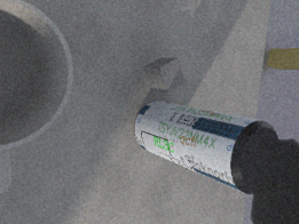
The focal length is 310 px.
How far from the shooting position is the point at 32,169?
0.270 m

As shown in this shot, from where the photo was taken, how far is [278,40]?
1715 millimetres

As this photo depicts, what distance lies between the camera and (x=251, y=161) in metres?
0.218

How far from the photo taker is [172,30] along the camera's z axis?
0.330m

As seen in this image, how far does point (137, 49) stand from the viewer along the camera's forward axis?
30.9 cm

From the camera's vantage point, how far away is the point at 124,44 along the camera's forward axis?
30.0 cm

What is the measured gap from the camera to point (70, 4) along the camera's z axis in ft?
0.870

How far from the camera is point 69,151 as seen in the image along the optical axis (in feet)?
0.937
